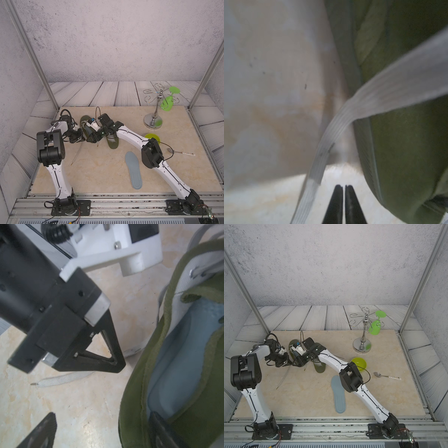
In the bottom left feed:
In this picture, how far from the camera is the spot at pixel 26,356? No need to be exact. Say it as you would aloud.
Seven centimetres.
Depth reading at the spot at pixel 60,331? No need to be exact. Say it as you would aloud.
Eight centimetres.
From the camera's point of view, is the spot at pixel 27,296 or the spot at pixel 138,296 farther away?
The spot at pixel 138,296.
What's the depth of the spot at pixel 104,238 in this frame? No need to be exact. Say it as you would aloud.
Ten centimetres.
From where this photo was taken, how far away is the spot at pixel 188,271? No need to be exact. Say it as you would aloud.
Ten centimetres.
